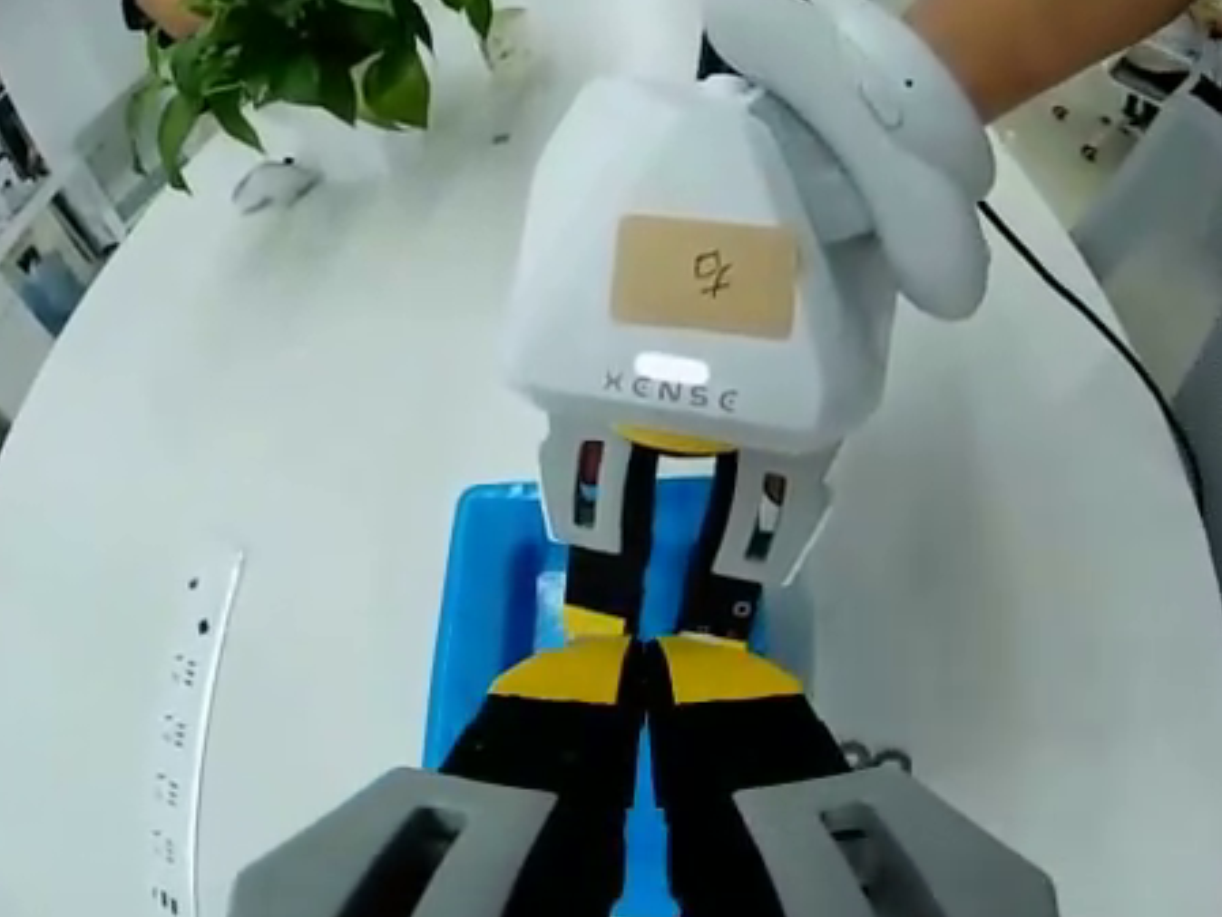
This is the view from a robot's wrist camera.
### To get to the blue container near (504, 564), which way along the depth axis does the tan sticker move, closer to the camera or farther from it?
farther

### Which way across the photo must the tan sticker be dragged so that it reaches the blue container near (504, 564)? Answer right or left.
left

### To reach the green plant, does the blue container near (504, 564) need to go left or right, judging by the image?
left

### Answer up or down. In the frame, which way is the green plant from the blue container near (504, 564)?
up

